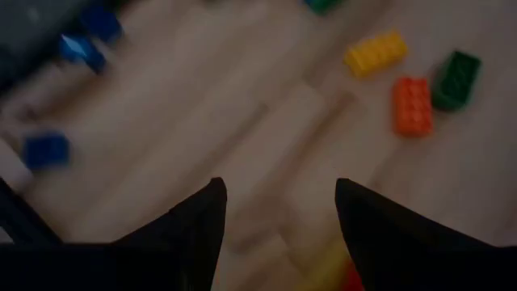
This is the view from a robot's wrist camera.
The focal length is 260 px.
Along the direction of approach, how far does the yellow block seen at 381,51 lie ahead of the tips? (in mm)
225 mm ahead.
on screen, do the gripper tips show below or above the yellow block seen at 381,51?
The gripper tips appear below the yellow block seen at 381,51 in the photo.
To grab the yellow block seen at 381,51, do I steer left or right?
Looks like right.
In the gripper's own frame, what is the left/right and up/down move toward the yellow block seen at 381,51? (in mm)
It's 130 mm right and 58 mm up in the gripper's frame.
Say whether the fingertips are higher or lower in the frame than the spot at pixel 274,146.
In the frame, the fingertips appear lower than the spot at pixel 274,146.
